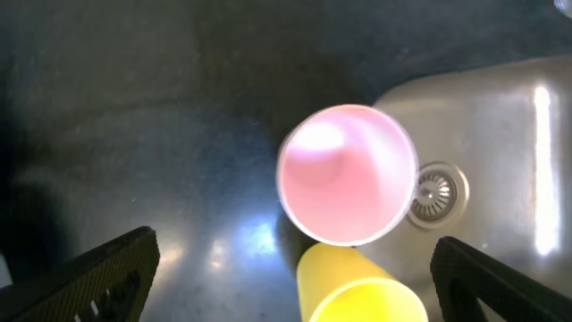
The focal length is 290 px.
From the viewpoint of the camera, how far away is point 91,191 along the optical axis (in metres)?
0.209

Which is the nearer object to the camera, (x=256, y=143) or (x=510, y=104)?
(x=256, y=143)

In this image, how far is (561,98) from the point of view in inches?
10.35

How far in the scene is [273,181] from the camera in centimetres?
23.1

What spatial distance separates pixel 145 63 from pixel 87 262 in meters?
0.171

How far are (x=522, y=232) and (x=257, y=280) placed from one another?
24.9cm

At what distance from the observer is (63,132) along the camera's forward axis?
0.200 m

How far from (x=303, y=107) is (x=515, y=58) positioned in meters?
0.204

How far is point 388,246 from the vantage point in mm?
254

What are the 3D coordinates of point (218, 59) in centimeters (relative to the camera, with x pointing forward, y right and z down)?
(21.3, -4.5, -7.5)

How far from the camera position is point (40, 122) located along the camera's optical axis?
7.72 inches

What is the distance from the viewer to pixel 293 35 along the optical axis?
0.722 feet

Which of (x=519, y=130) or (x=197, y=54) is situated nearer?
(x=197, y=54)

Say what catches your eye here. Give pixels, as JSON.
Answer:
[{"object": "pale pink plastic cup", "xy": [349, 174]}]

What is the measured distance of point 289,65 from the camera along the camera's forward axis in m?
0.222

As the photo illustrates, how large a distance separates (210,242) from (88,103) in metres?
0.134

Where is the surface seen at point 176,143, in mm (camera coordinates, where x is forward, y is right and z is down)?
(215, -77, -14)

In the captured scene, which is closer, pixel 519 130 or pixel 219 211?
pixel 219 211
